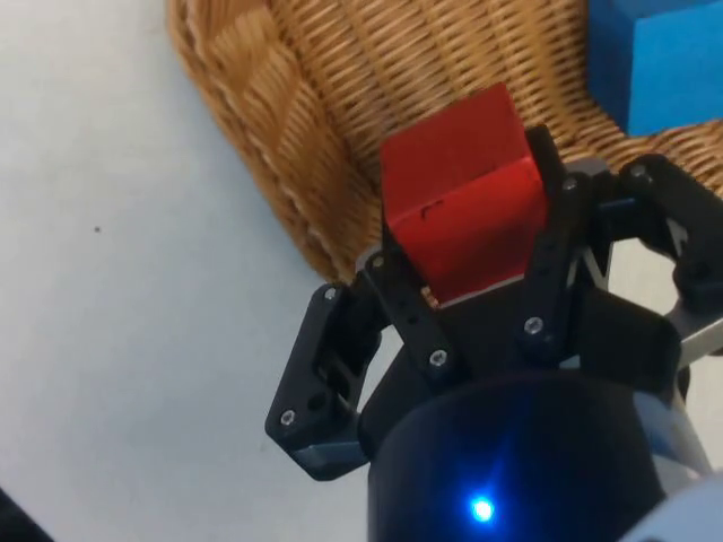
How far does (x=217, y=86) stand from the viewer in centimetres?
25.9

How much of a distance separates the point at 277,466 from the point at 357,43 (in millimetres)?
295

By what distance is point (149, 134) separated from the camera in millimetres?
338

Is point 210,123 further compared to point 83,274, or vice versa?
point 83,274

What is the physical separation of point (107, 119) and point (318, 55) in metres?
0.108

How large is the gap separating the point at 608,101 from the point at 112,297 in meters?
0.277

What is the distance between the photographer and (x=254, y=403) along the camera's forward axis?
442 mm

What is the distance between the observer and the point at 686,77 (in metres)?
0.268

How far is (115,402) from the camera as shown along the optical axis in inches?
17.11

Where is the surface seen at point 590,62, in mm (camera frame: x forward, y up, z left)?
(307, 98, -100)

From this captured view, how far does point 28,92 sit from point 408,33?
0.584 feet

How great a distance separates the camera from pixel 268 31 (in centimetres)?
29.3

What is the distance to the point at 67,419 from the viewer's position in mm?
441

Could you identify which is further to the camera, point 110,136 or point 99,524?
point 99,524

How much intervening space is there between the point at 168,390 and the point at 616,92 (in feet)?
1.002

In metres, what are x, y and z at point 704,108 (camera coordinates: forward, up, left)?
(0.276, 0.069, -0.135)

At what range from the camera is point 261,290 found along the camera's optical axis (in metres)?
0.393

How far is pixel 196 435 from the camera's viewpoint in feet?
1.490

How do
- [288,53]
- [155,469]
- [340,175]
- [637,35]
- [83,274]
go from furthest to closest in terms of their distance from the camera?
1. [155,469]
2. [83,274]
3. [340,175]
4. [288,53]
5. [637,35]

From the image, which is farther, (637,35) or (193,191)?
(193,191)

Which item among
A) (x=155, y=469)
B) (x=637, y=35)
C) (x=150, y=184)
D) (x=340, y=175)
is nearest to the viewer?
(x=637, y=35)

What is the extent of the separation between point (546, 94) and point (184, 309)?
0.228m

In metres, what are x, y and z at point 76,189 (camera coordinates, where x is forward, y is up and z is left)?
(0.352, 0.048, 0.146)
